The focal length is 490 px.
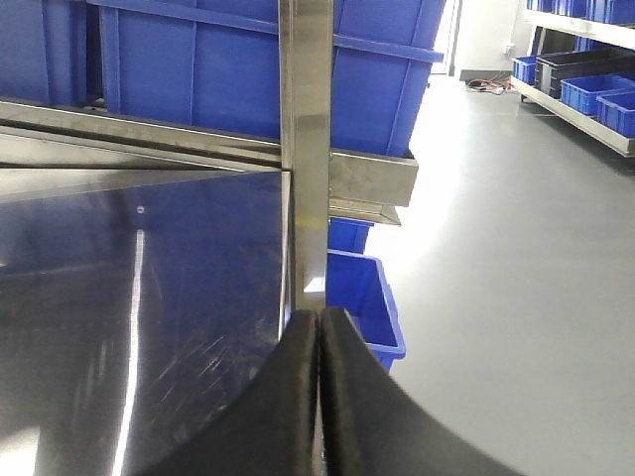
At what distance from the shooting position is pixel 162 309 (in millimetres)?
374

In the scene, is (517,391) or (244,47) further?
(517,391)

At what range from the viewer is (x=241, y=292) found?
15.67 inches

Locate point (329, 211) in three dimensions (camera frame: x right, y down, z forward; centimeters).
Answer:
(1.8, -1.4, 67.7)

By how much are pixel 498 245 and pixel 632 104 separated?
5.490ft

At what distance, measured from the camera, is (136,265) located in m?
0.431

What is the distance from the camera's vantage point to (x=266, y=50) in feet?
2.167

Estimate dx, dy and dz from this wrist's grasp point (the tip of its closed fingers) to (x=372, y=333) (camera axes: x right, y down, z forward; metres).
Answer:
(0.128, 0.228, 1.008)

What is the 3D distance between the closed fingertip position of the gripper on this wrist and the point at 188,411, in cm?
20.1

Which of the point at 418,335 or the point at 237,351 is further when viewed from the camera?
the point at 418,335

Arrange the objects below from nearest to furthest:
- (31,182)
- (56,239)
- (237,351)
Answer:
(237,351), (56,239), (31,182)

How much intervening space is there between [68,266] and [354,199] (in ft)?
1.341

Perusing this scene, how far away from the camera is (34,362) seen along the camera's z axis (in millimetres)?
321

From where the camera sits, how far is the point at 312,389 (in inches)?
3.33

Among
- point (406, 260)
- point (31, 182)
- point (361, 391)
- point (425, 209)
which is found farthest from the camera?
point (425, 209)

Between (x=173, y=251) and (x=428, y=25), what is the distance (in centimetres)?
45.7

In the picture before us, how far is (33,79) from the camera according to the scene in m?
0.686

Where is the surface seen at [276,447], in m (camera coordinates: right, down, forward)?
(-0.005, 0.029, 0.063)

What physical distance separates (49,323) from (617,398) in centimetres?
145.9

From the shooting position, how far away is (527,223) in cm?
228.8

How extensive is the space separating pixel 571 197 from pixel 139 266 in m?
2.590

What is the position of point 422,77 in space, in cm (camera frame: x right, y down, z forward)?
(14.8, -20.2, 68.9)

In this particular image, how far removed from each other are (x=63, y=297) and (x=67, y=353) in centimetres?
7.1

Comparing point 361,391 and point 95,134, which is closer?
point 361,391

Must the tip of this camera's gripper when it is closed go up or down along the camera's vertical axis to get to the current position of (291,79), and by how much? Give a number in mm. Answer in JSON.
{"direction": "up", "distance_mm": 201}

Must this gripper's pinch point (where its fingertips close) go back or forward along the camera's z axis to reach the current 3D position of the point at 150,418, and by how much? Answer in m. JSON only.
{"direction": "forward", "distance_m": 0.162}

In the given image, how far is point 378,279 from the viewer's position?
1175mm
